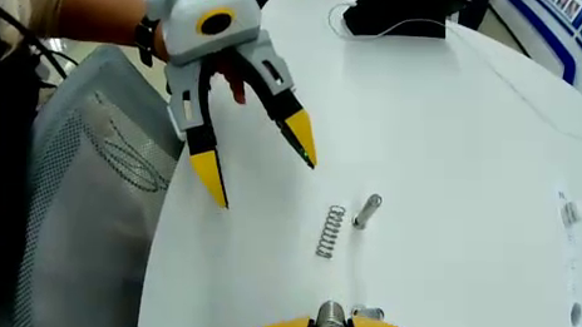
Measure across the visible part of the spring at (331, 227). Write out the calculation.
Actual span ≈ 5.7 cm
Endpoints: (322, 257), (338, 206)
Apparent span = √((338 − 322)² + (257 − 206)²) = 53 px
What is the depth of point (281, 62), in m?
0.204
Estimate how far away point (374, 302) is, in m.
0.241
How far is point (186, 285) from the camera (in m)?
0.223
